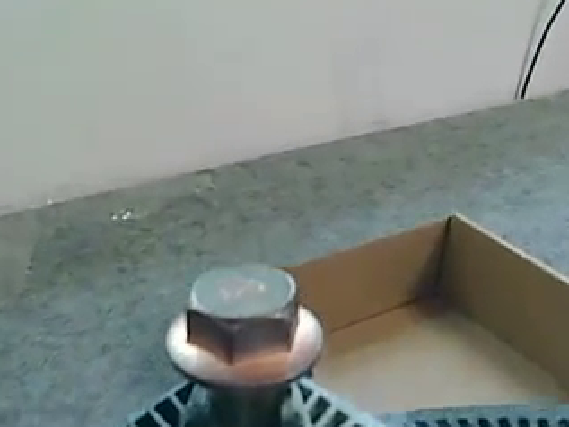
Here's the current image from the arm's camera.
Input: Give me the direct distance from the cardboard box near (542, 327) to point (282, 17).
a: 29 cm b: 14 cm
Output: a
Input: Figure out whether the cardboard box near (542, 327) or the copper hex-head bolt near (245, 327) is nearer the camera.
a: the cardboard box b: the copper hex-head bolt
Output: b
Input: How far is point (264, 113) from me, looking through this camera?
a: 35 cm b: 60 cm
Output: b
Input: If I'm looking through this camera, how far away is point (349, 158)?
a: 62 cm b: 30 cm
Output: a
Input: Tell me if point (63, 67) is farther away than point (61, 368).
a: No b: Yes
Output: b
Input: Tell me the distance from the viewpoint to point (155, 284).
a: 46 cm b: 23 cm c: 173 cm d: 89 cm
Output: a
